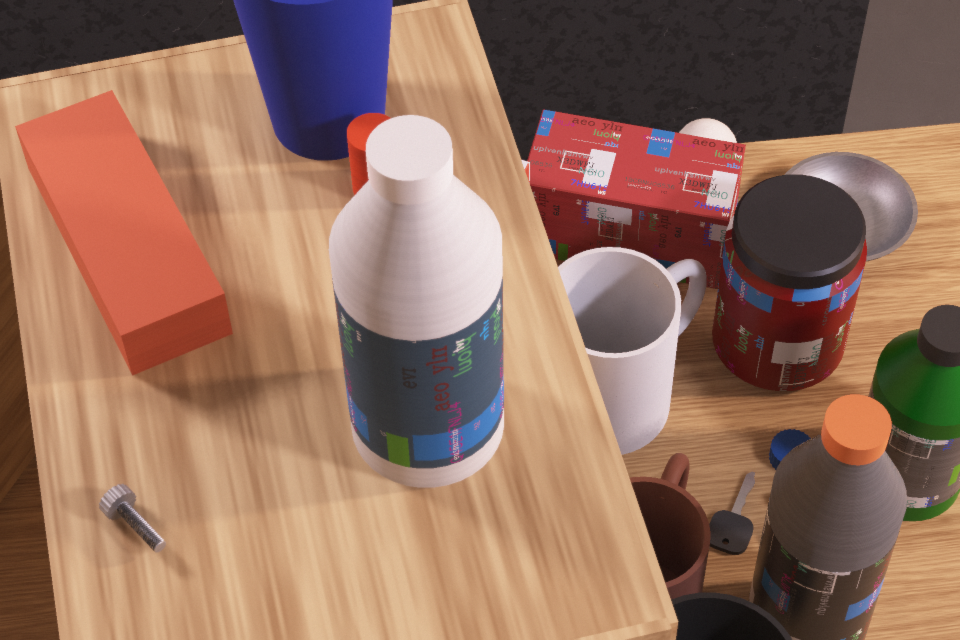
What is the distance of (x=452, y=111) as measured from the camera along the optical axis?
2.999 feet

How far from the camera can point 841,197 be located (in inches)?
42.16

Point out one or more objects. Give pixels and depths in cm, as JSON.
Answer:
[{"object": "bolt", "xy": [124, 509], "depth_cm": 77.8}, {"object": "mug", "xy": [630, 319], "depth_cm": 111.7}]

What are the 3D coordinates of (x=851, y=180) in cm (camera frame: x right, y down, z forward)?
(23.3, -8.8, 121.5)

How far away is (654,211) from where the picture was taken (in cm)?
113.1

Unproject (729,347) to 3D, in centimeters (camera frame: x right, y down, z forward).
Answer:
(14.4, 1.6, 111.9)

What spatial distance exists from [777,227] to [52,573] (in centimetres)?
46.5

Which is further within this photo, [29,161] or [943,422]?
[943,422]

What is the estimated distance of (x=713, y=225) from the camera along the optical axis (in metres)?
1.13

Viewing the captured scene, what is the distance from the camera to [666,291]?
1068 mm

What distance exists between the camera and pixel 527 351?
0.83 metres

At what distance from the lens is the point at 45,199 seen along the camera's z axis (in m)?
0.88

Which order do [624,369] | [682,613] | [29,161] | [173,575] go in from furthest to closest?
[624,369] > [682,613] > [29,161] > [173,575]

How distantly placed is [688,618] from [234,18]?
30.56 inches

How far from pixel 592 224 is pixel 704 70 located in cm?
54.5

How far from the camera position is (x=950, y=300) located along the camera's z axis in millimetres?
1169

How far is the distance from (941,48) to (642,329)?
3.997 ft

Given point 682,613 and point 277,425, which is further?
point 682,613
